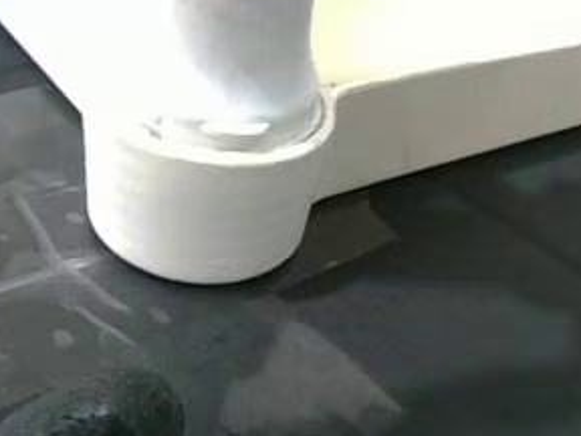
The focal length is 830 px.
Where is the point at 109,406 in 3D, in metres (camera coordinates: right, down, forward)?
(-0.019, 0.020, 0.087)

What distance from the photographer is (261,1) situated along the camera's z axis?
16.0cm

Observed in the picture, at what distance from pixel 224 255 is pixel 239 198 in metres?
0.016

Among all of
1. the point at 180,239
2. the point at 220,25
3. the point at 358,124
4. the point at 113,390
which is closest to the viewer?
the point at 113,390

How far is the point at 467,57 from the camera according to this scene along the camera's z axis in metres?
0.226

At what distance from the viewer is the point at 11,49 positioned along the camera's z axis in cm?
26.2

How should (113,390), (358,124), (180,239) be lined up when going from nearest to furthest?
1. (113,390)
2. (180,239)
3. (358,124)

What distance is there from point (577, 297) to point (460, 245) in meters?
0.035

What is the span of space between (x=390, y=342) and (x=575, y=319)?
54 millimetres

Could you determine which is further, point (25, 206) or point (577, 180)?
point (577, 180)

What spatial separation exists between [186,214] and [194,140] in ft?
0.055

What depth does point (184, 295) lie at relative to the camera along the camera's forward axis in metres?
0.191

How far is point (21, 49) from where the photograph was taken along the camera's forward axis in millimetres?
262

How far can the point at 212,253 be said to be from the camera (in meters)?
0.188

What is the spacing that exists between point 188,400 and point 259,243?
40mm

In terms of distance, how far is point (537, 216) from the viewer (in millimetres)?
244

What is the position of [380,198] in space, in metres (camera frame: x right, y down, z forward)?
(0.026, -0.005, 0.235)

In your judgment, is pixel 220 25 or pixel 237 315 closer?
pixel 220 25

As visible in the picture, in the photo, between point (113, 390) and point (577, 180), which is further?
point (577, 180)

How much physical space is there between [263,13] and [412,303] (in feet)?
0.262

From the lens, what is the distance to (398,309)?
19.8 cm

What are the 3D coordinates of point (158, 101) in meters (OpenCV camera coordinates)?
(-0.027, -0.024, 0.176)

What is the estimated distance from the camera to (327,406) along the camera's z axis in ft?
0.558
